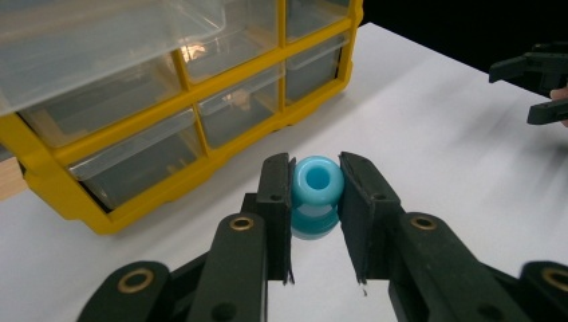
What's the z-distance of the small light-blue spool located at column 315, row 195 from the camera?
about 9.3 centimeters
Range to the spot at column 318, row 15?
about 33.9 centimeters
Please tell me the depth of the spot at column 229, row 181 as seen from the camera.
about 35.5 centimeters
Find the depth of the spot at column 477, row 74.
about 51.3 centimeters
